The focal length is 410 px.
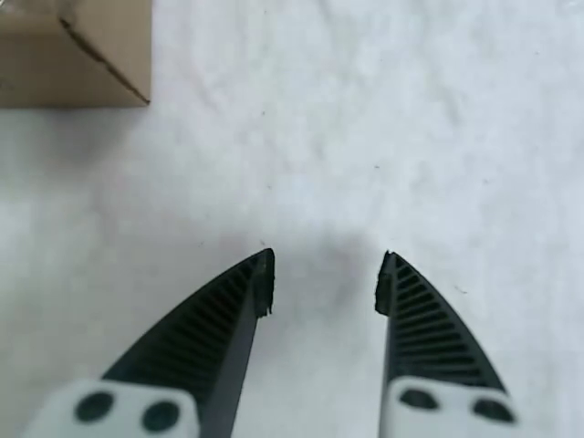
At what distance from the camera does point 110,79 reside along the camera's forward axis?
0.125 metres

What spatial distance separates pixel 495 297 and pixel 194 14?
0.492ft

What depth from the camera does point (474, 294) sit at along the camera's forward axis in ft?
0.472

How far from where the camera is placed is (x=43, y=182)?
0.504 feet

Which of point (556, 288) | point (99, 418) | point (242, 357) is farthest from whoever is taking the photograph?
point (556, 288)

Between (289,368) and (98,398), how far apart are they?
7.9cm

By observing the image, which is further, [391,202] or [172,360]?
[391,202]

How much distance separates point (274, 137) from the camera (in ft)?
0.493

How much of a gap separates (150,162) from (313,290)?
0.076 meters

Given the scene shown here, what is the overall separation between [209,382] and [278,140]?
0.302 feet

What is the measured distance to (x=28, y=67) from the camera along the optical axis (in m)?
0.116

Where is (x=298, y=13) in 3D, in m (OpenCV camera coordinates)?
(0.000, -0.076, 0.153)

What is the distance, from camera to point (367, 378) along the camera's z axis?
0.143 m

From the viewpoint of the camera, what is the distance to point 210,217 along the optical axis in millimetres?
149

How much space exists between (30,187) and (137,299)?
0.059m

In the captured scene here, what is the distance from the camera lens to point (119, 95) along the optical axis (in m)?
0.140

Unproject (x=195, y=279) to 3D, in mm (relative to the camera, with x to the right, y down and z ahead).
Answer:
(-37, 22, 148)

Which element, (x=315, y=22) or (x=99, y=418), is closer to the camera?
(x=99, y=418)

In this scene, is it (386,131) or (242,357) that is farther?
(386,131)

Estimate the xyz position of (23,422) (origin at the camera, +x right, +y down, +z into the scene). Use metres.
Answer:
(-0.100, 0.073, 0.147)

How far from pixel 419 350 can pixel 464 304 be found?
0.201 feet

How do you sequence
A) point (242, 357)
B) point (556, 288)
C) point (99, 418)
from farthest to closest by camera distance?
point (556, 288), point (242, 357), point (99, 418)

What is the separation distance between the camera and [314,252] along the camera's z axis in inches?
5.79
